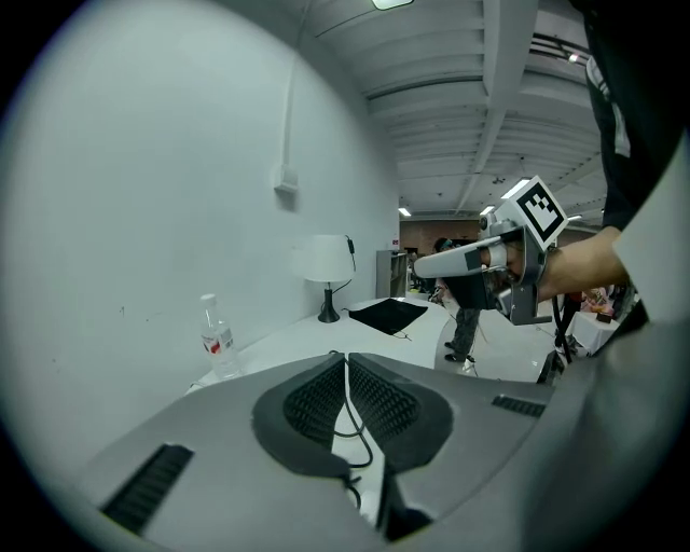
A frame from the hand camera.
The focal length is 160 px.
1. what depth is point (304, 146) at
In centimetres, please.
Depth: 60.1 centimetres.
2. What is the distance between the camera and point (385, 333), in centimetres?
I'd estimate 57.1 centimetres.
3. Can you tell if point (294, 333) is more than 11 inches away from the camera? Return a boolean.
True
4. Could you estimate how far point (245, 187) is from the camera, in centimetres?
Approximately 42.3 centimetres.
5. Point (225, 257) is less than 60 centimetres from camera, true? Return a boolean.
True
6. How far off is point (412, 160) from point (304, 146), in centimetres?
About 257.7 centimetres.
